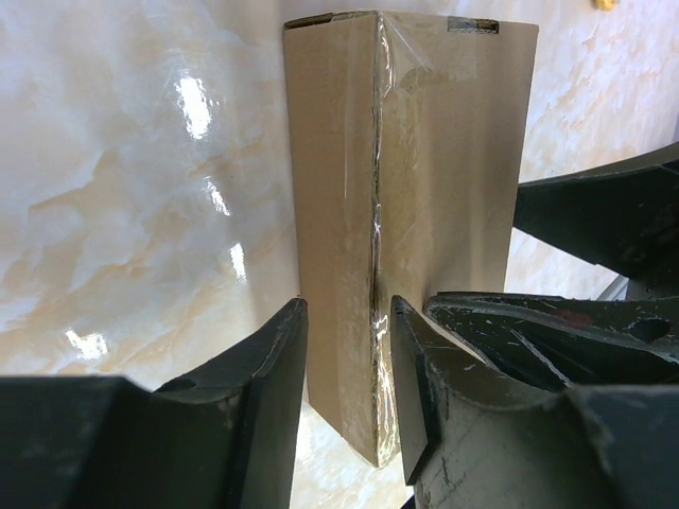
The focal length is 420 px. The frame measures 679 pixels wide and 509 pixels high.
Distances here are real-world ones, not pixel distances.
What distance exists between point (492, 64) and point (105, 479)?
165mm

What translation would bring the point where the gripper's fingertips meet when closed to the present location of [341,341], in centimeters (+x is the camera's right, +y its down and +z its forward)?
(-0.3, 1.7, 2.5)

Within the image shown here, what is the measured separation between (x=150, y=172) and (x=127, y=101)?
0.073 ft

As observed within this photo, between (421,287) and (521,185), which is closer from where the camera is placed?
(421,287)

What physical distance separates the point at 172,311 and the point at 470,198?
4.91 inches

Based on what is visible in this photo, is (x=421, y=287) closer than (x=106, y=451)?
No

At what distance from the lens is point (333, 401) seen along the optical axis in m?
0.194

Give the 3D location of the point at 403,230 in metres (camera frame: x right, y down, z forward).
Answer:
(0.021, -0.009, 0.150)

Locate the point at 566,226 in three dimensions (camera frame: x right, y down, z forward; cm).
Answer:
(10.8, -1.4, 20.1)

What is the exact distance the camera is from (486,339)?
0.154m

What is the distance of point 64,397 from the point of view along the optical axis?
0.111 ft

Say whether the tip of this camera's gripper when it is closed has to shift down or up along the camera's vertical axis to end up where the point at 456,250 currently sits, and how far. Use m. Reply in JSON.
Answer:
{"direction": "up", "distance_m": 0.021}

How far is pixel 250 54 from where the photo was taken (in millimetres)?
146

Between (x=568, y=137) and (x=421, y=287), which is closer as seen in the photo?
(x=421, y=287)

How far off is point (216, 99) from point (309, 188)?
0.150ft

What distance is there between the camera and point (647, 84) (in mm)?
414

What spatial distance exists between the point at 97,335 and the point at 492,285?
169 mm

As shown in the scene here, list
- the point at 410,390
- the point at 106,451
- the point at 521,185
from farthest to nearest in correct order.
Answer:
the point at 521,185, the point at 410,390, the point at 106,451

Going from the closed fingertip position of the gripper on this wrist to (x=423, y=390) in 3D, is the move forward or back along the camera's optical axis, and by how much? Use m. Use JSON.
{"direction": "back", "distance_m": 0.067}

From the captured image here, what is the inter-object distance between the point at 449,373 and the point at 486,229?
117mm

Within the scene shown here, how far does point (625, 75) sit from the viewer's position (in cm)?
37.1

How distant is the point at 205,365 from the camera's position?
0.088 metres

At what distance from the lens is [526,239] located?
1.096ft

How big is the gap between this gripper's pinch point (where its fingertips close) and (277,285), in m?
0.046

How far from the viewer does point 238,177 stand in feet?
0.513

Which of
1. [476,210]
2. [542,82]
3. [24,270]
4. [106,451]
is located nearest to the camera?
[106,451]

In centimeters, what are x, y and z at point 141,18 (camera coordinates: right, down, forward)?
(-6.0, -7.0, 12.1)
